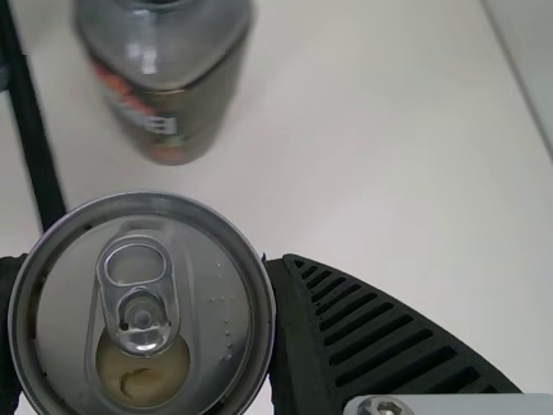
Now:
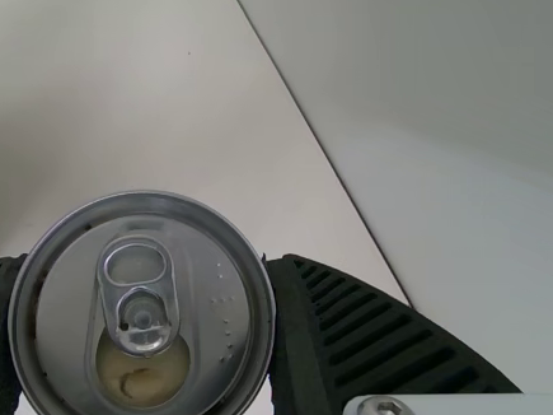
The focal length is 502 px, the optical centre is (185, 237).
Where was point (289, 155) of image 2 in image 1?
[486, 83]
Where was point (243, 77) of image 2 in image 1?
[452, 11]
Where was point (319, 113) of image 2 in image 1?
[523, 48]
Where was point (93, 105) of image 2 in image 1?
[320, 17]
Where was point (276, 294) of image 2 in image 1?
on the gripper
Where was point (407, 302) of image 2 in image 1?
out of view
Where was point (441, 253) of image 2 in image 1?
out of view
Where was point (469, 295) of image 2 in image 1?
out of view
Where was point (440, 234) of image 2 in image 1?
out of view
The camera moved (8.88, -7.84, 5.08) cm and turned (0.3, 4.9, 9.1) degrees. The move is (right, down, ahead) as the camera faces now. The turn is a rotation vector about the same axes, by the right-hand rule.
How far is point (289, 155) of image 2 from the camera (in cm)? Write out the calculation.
Match in image 1: (486, 83)
Lens distortion: small
Without the rotation = (486, 83) rotated by (-0.3, -4.9, -9.1) degrees = (404, 52)
Shift in x = 404 - 289 = 115 px
Pixels from centre = 404 - 185 = 219 px
Depth = (focal length × move right - pixels from centre × move ahead) / shift = (502 × 8.88 - 219 × 5.08) / 115 = (4457.76 - 1112.52) / 115 = 3345.24 / 115 = 29.1 cm
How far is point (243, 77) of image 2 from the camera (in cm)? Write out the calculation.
Match in image 1: (452, 11)
Lens distortion: small
Without the rotation = (452, 11) rotated by (-0.3, -4.9, -9.1) degrees = (362, -12)
Shift in x = 362 - 243 = 119 px
Pixels from centre = 362 - 185 = 177 px
Depth = (focal length × move right - pixels from centre × move ahead) / shift = (502 × 8.88 - 177 × 5.08) / 119 = (4457.76 - 899.16) / 119 = 3558.6 / 119 = 29.9 cm
